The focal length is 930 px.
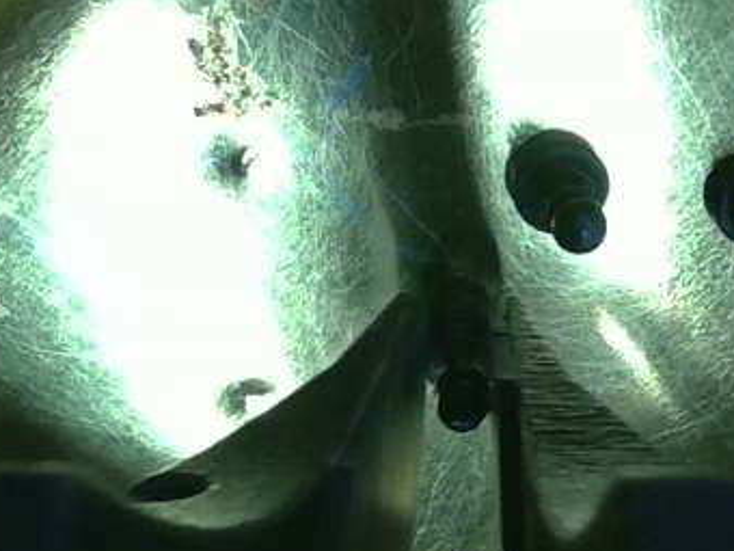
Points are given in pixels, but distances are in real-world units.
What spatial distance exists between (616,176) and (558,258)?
1.7 centimetres

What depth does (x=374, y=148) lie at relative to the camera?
5.88 inches

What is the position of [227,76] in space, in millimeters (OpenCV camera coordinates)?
(-21, -31, 145)

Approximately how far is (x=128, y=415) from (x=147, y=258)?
31 millimetres

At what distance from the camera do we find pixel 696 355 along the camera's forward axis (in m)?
0.164

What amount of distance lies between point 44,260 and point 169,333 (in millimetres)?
23

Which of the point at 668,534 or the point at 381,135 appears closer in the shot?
the point at 668,534

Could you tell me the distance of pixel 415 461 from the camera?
0.432 ft

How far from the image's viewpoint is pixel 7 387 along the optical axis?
170mm

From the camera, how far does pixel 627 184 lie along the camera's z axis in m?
0.151

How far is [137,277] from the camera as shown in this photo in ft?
0.527

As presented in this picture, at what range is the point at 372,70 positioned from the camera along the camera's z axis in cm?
14.4

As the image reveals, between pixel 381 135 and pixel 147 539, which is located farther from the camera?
pixel 381 135

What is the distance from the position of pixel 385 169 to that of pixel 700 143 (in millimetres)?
52

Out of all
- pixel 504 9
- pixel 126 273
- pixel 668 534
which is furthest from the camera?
pixel 126 273

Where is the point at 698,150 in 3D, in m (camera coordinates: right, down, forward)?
(0.055, -0.021, 0.148)

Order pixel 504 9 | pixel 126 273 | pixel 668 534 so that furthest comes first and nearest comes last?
pixel 126 273 → pixel 504 9 → pixel 668 534

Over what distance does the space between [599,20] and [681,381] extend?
0.225 ft

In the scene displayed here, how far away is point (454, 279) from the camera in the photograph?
159 millimetres

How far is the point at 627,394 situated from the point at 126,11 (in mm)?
107

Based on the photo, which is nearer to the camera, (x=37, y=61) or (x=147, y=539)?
(x=147, y=539)

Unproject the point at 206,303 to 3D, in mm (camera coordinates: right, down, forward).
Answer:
(-26, 4, 162)

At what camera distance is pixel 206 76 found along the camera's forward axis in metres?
0.146
